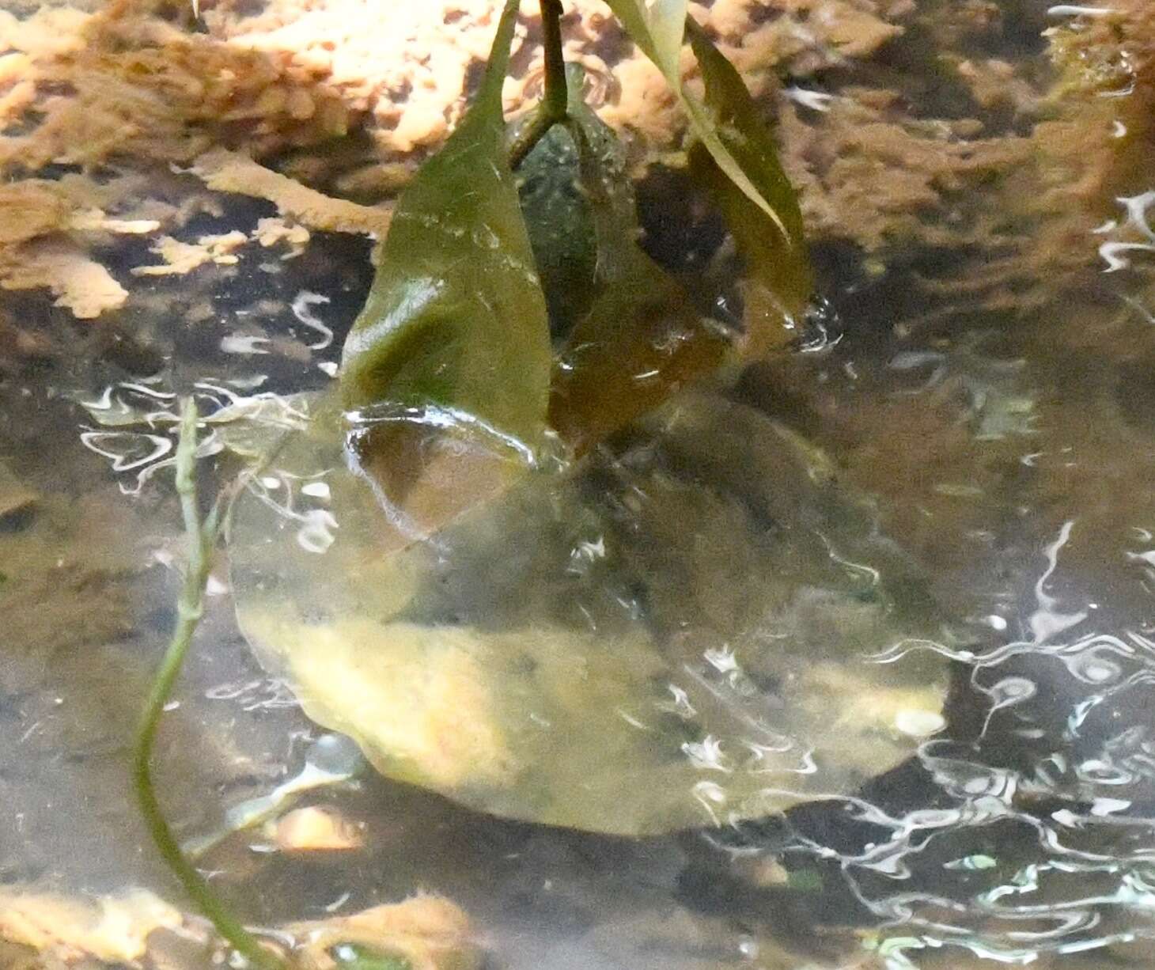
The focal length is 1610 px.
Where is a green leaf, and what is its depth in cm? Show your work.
Location: (622, 311)
Opposite edges: (577, 85), (630, 418)
Size in the image = √((630 − 577)² + (418 − 85)²) = 337 px
Physical size ≈ 8.4 cm
Distance = focal length × physical size ÷ size in the image = 1610 × 8.4 ÷ 337 = 40.1 cm
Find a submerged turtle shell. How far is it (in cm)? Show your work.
Location: (595, 623)
Opposite edges: (237, 583), (941, 664)
Size in the image = √((941 − 237)² + (664 − 583)²) = 709 px
Physical size ≈ 18.2 cm
Distance = focal length × physical size ÷ size in the image = 1610 × 18.2 ÷ 709 = 41.3 cm
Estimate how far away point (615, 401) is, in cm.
40.9
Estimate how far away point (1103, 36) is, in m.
0.449
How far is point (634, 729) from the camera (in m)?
0.402
